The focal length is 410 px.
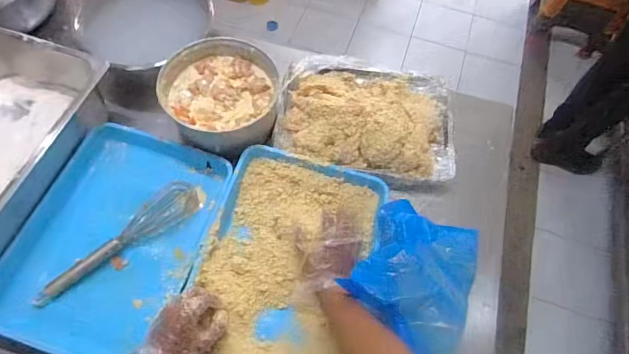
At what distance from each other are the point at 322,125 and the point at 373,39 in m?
1.460

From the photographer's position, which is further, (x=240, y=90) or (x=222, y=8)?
(x=222, y=8)

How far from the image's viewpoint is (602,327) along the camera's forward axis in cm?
145.1

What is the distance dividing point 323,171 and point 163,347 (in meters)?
0.412

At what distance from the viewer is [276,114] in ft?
2.829

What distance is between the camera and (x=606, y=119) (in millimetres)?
1666

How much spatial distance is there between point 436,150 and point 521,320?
1.006 m

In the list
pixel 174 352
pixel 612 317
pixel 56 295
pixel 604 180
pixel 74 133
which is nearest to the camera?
pixel 174 352

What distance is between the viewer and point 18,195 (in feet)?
2.324

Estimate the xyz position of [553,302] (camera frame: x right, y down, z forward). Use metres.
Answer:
(0.933, 0.491, 1.586)

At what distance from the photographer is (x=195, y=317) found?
0.621 m

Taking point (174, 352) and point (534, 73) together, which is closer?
point (174, 352)

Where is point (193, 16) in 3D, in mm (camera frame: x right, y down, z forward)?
(-288, -383, 967)

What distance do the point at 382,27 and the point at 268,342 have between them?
182.8cm

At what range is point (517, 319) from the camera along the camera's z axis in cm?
151.6

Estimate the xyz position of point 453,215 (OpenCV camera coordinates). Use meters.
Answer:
(0.299, 0.082, 0.872)

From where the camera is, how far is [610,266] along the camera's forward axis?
1.463m

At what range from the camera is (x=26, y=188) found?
0.722m

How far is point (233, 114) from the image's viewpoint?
818mm

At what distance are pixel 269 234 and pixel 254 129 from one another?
225 millimetres

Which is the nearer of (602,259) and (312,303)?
(312,303)

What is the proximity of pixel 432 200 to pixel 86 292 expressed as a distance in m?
0.673

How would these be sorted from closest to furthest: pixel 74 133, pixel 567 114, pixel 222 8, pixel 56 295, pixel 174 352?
pixel 174 352, pixel 56 295, pixel 74 133, pixel 567 114, pixel 222 8
